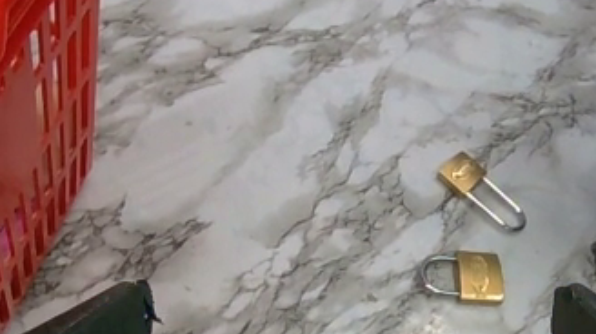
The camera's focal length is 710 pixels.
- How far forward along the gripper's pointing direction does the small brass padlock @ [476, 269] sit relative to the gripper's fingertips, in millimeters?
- About 202 millimeters.
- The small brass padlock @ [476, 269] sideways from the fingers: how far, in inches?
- That's 2.9 inches right.
